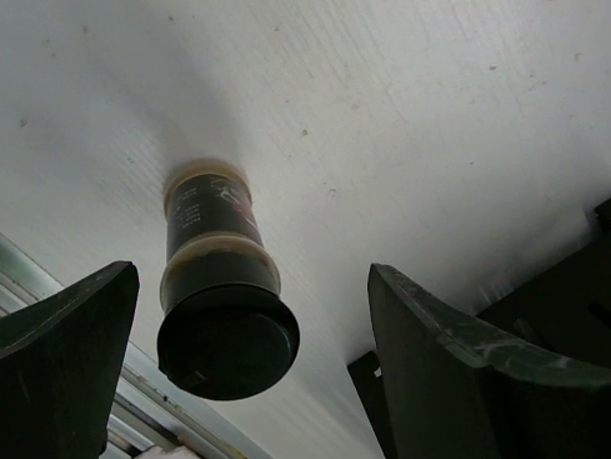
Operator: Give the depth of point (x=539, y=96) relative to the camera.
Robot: 24.4 cm
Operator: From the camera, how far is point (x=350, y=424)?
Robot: 33.0 cm
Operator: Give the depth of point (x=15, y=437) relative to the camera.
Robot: 7.8 cm
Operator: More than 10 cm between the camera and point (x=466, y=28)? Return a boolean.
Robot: true
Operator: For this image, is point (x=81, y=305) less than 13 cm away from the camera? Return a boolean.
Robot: true
